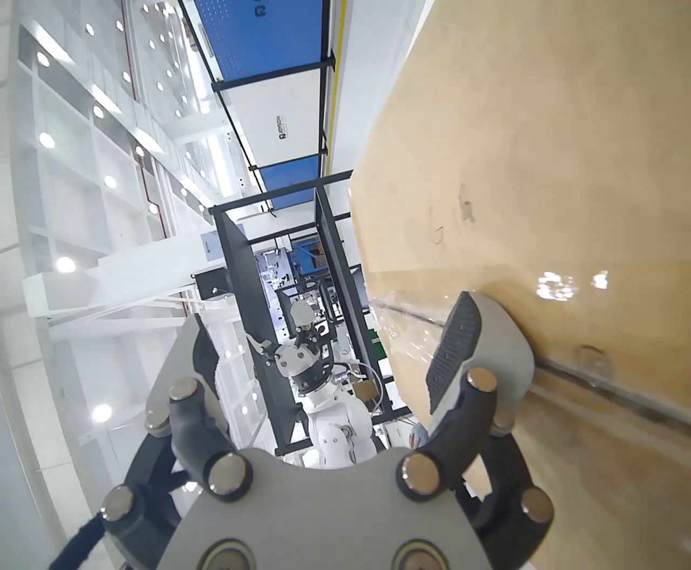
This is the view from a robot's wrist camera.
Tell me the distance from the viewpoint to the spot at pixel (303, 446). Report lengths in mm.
729 mm or so.
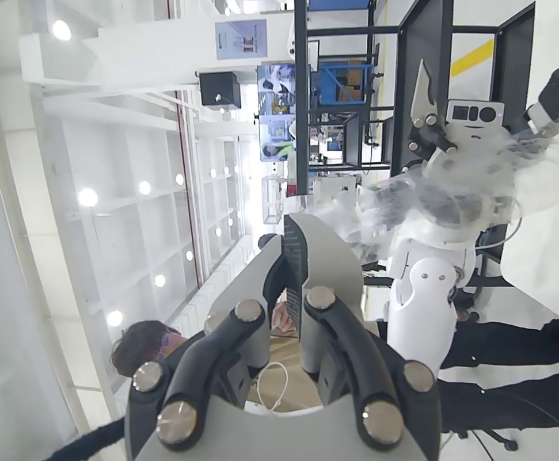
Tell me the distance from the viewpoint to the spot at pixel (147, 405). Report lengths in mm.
66 mm or so.
